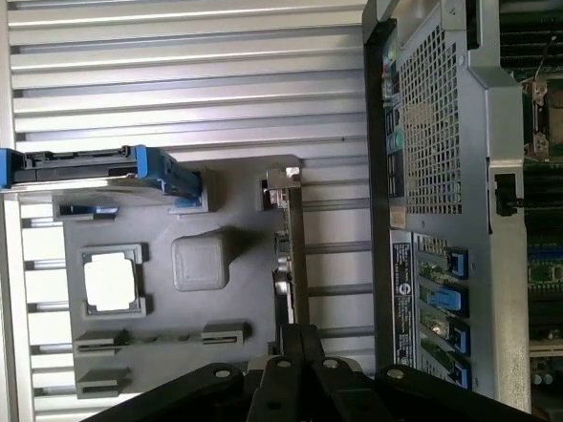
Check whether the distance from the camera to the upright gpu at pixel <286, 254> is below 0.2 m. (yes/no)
no
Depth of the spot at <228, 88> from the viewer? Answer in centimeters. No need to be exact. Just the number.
35
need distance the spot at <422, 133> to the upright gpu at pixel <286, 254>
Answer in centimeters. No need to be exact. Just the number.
12
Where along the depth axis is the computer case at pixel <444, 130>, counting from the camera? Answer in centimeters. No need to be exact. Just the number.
22
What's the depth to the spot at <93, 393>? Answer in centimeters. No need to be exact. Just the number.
31
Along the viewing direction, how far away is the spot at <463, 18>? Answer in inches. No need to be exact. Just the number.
7
